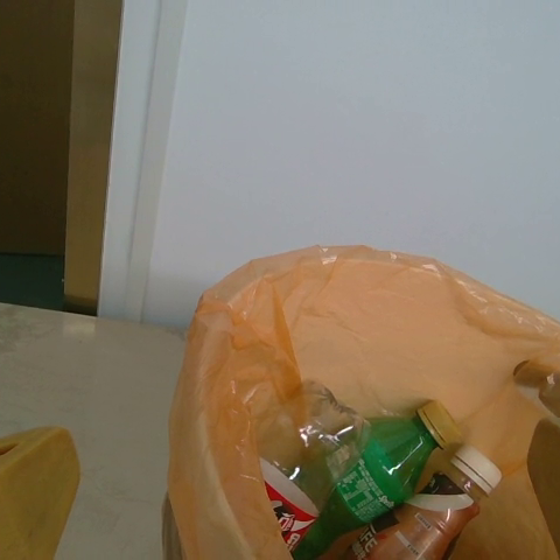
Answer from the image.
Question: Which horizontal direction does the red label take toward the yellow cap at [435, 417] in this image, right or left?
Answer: right

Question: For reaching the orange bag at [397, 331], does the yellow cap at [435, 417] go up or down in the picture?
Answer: up

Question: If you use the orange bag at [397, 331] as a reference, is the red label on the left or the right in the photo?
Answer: left

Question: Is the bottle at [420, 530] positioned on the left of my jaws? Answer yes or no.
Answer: no

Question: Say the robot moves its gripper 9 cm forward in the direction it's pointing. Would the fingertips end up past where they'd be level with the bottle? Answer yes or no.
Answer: no

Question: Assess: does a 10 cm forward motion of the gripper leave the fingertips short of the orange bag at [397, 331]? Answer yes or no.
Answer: yes

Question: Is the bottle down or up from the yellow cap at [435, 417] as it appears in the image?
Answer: down

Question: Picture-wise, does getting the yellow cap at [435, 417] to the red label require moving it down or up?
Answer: down

